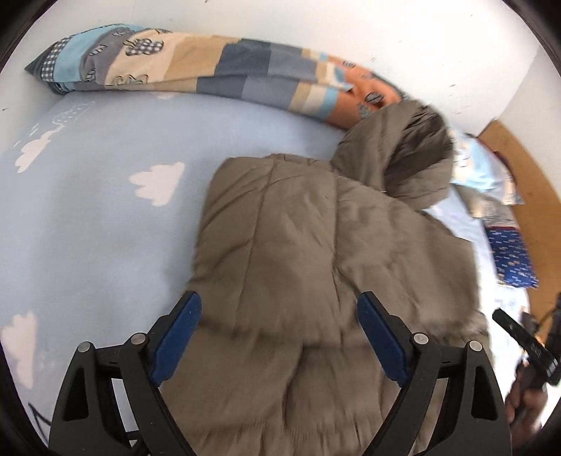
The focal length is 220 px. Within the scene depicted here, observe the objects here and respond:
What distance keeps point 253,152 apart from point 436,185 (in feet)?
1.14

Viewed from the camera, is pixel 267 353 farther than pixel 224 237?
No

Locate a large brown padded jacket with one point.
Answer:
(316, 253)

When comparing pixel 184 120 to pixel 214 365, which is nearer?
pixel 214 365

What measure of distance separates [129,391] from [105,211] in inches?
9.76

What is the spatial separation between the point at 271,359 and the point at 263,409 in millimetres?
44

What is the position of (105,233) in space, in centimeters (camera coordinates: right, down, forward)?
(-20.2, -0.1, 19.1)

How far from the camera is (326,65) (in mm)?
419

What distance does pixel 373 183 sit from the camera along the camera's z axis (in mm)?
293

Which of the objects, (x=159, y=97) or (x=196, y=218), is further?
(x=159, y=97)

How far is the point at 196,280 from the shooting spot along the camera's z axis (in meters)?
0.17

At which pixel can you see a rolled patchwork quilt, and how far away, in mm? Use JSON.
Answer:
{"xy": [210, 74], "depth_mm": 359}

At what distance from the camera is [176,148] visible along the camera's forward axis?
0.957ft

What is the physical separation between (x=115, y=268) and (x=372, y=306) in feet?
0.77

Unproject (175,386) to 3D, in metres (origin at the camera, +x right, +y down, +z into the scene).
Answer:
(-0.080, 0.117, 0.121)

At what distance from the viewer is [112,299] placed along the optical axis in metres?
0.16

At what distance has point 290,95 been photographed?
407 mm

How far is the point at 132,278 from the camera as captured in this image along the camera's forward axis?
0.589 ft

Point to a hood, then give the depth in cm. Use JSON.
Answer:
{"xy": [403, 154], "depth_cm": 40.0}

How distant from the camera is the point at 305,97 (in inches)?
16.05
